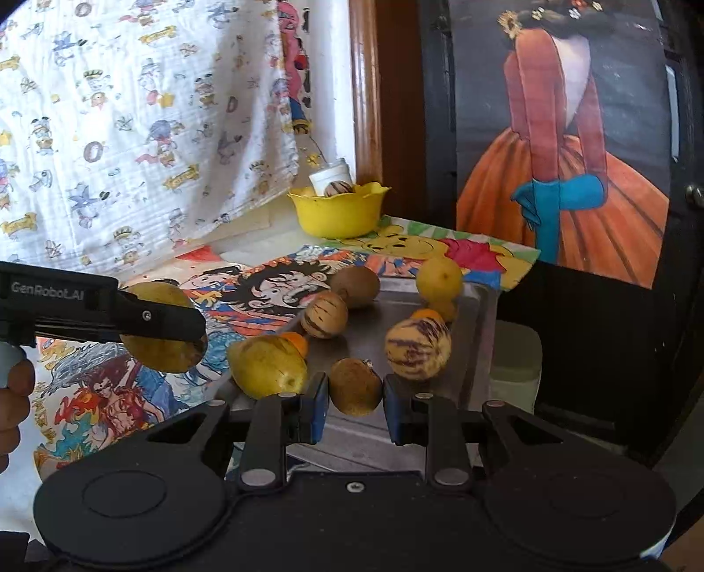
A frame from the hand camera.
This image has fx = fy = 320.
the spot at column 553, row 396 depth value: 34.5 in
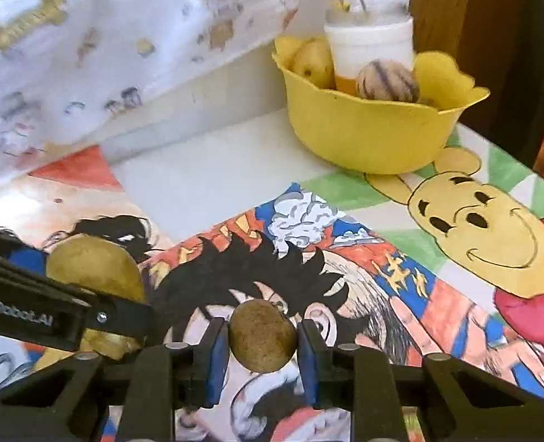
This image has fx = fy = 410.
the spot at column 394, row 190 depth value: 15.2 in
